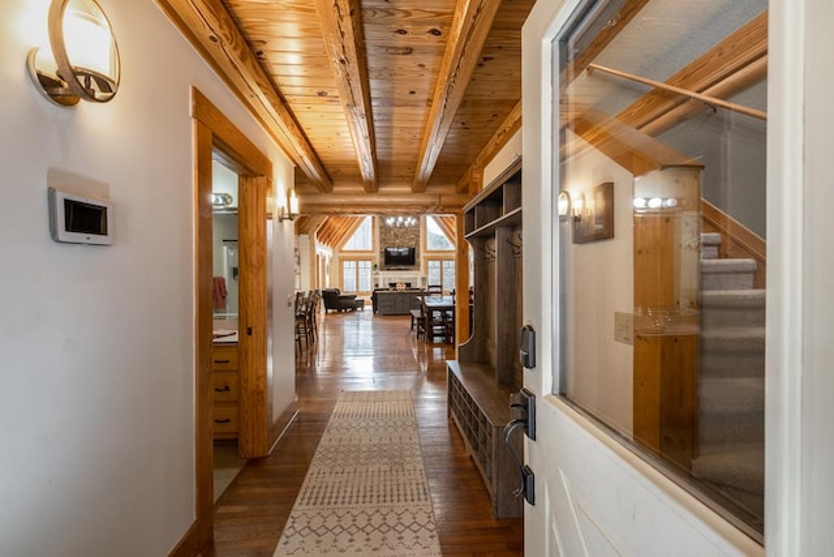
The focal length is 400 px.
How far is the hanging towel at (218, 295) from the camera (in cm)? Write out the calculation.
Endpoints: (219, 276), (219, 309)
Physical size ≈ 32.3 cm
Size in the image = 309 - 276 = 33 px
Distance from the camera = focal length * physical size / size in the image = 400 * 32.3 / 33 = 391.5 cm
